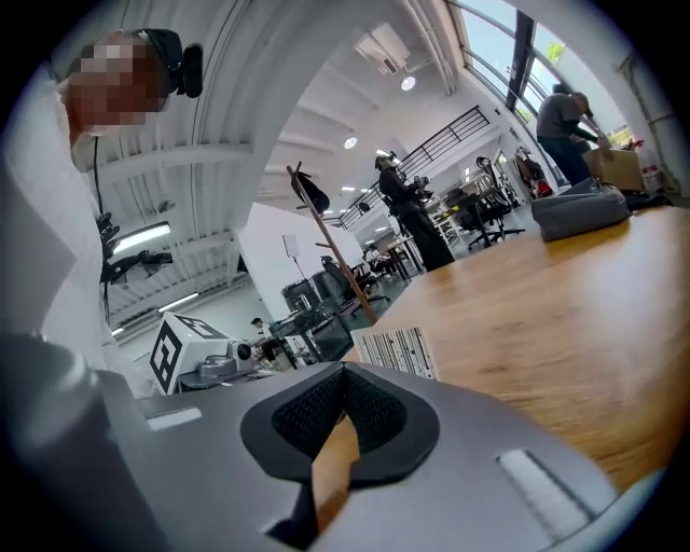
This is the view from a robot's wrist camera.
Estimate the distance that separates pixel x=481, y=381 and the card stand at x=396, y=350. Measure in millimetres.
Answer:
That's roughly 145 mm.
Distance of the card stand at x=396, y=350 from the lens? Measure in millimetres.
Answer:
Roughly 151 mm.
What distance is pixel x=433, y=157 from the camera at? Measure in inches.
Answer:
That's 168.3 in.
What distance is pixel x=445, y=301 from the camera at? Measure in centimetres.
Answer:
It's about 43.4 cm away.
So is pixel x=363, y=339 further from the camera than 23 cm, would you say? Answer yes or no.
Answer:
no
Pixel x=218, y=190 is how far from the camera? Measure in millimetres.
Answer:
Depth: 1745 mm.
